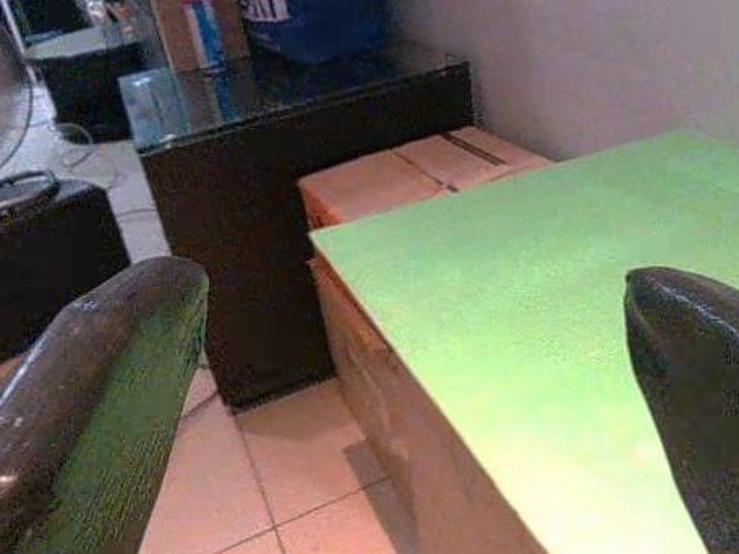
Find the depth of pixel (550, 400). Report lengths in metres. 0.400 metres
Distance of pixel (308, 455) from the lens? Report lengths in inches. 40.4 inches
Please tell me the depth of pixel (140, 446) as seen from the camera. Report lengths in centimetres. 7.8 centimetres
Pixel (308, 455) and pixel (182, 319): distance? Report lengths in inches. 38.4 inches
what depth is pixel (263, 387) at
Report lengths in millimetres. 1092 millimetres
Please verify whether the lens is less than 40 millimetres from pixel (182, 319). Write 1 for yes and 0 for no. 0
